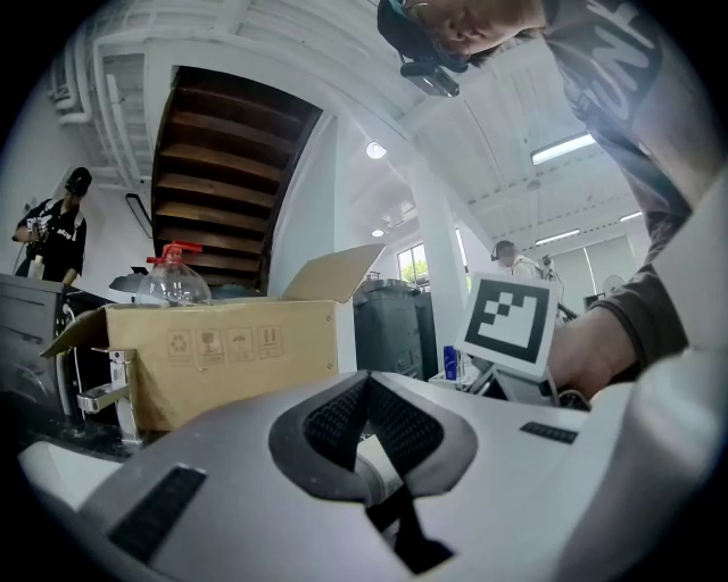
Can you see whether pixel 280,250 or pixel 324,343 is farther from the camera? pixel 280,250
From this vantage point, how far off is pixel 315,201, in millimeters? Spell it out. one thousand fifty-eight millimetres
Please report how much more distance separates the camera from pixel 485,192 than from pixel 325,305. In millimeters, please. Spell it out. one thousand seven hundred sixty-seven millimetres
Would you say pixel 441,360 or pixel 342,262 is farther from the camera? pixel 441,360
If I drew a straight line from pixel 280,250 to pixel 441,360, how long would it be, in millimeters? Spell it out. one thousand nine hundred twenty-eight millimetres
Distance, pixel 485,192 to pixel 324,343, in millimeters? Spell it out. three thousand one hundred fifty-eight millimetres
